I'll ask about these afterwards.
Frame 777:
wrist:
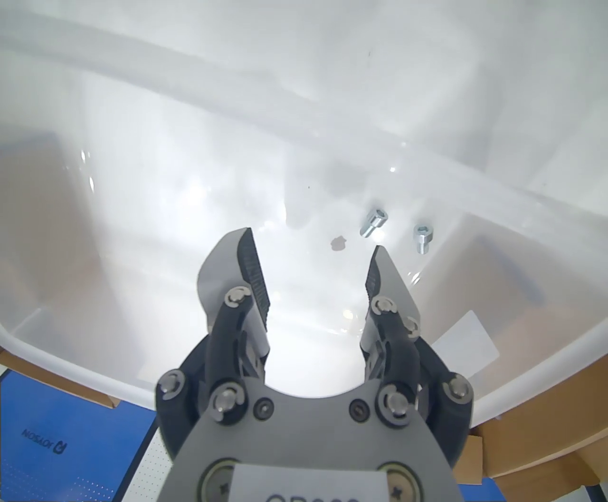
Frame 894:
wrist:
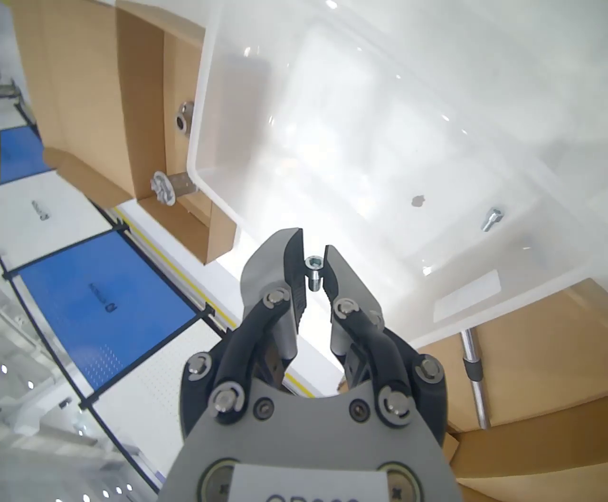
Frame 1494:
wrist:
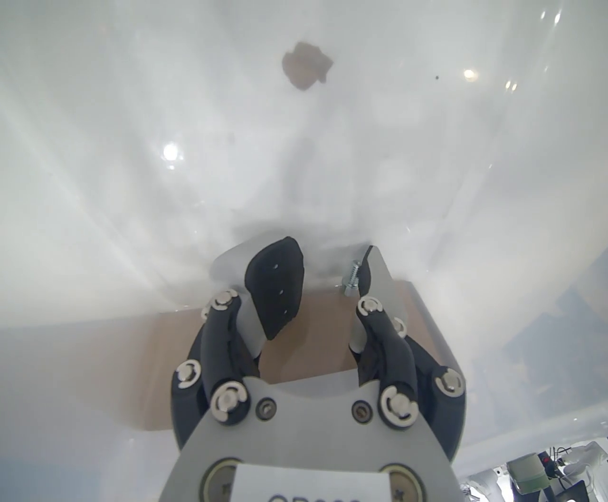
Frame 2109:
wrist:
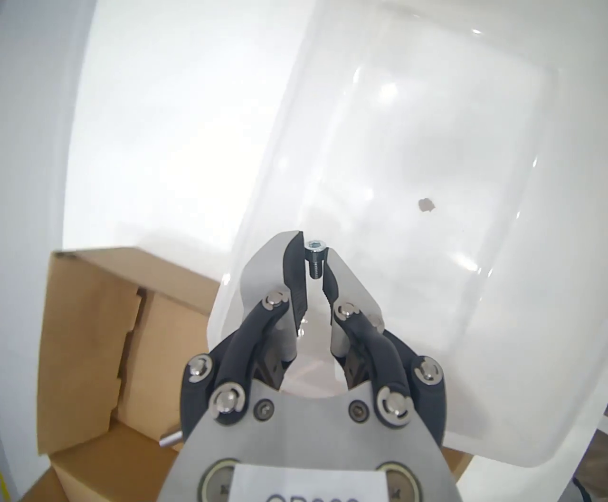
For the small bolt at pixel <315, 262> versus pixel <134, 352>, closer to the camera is the small bolt at pixel <315, 262>.
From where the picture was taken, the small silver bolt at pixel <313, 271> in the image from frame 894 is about 12.2 cm away.
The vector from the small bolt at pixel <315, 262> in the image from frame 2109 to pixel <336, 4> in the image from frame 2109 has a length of 22.1 cm.
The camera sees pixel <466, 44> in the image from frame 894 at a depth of 15.5 cm.
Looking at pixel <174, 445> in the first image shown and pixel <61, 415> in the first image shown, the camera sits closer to pixel <174, 445> in the first image shown.
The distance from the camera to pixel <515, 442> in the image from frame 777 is 23.9 cm.
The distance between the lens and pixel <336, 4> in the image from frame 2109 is 17.7 cm.
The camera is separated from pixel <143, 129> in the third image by 6.7 cm.
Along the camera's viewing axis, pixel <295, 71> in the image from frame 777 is 11.7 cm out.
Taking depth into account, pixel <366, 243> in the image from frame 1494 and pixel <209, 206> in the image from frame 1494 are 7.9 cm apart.
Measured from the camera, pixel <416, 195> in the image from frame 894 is 22.2 cm away.
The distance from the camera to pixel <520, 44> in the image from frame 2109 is 16.7 cm.
